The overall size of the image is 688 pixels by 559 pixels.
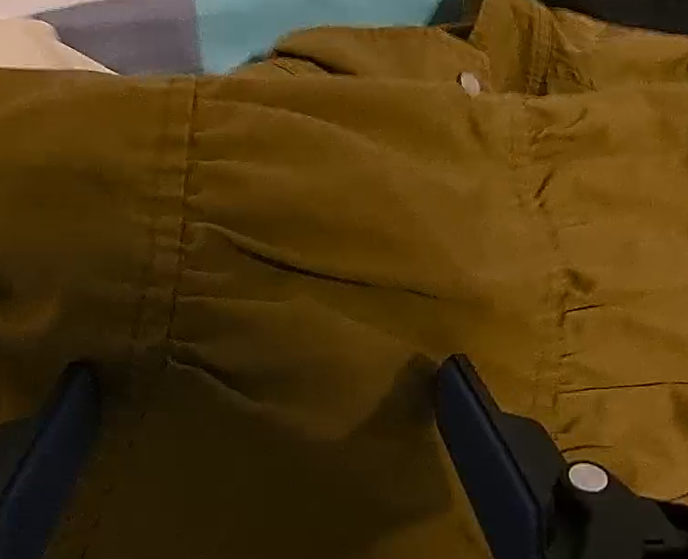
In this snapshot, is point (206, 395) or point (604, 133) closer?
point (206, 395)

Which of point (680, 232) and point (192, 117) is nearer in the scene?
point (192, 117)

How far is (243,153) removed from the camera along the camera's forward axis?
127 mm

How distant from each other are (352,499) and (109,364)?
59mm

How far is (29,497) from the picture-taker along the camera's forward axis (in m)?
0.070

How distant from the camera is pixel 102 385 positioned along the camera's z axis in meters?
0.108

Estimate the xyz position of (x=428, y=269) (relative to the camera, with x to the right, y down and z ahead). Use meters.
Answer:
(0.021, -0.002, 0.136)

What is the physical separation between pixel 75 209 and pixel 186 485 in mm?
65

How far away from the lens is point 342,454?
115mm

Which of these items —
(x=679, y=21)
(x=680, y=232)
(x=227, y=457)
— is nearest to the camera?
(x=227, y=457)

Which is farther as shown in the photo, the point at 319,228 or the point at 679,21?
the point at 679,21

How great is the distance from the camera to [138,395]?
11.0 cm

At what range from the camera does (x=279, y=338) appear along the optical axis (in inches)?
4.69

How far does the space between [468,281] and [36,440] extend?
4.08 inches

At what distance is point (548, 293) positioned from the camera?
0.148 metres

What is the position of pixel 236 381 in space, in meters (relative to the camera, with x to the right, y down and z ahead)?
(-0.022, 0.022, 0.116)

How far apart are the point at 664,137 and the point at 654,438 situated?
11.8cm

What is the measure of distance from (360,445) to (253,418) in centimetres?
2.4

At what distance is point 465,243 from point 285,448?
6.8cm

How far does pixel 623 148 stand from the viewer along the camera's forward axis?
182 mm

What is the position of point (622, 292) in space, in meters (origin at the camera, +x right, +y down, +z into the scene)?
(0.087, 0.006, 0.157)

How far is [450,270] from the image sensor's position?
0.137m

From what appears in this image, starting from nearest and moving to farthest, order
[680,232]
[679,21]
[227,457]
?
[227,457] < [680,232] < [679,21]
